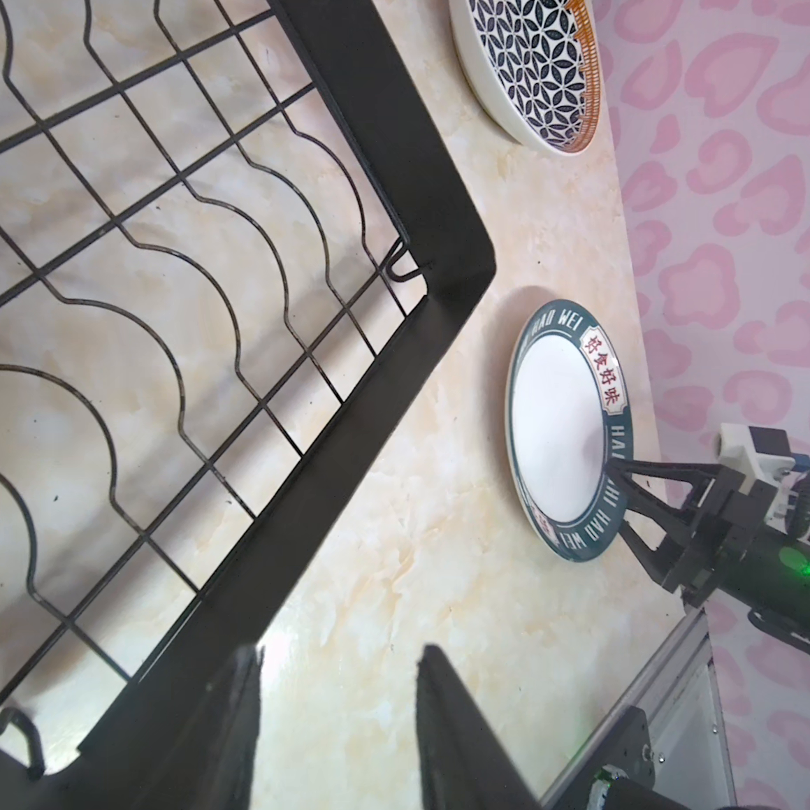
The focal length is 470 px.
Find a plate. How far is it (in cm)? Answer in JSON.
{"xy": [569, 412], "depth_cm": 41.8}
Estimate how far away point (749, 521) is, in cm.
32.3
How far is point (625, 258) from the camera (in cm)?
53.8
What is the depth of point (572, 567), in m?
0.409
